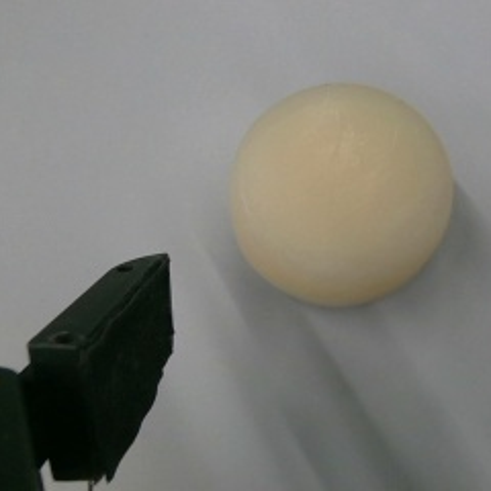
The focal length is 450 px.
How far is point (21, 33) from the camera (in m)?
0.191
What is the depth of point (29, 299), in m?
0.157
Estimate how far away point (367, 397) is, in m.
0.139
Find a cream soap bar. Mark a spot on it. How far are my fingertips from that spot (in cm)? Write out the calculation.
Where the fingertips would meet: pixel (329, 271), depth ≈ 11.2 cm
Cream soap bar: pixel (342, 193), depth ≈ 12.1 cm
Ahead = object depth - fingertip depth = 12.1 - 11.2 = 0.9 cm
Right of the fingertips ≈ 0.4 cm
Down from the fingertips ≈ -2.1 cm
Straight-line distance = √(ahead² + right² + down²) = √(0.9² + 0.4² + (-2.1)²) = 2.3 cm
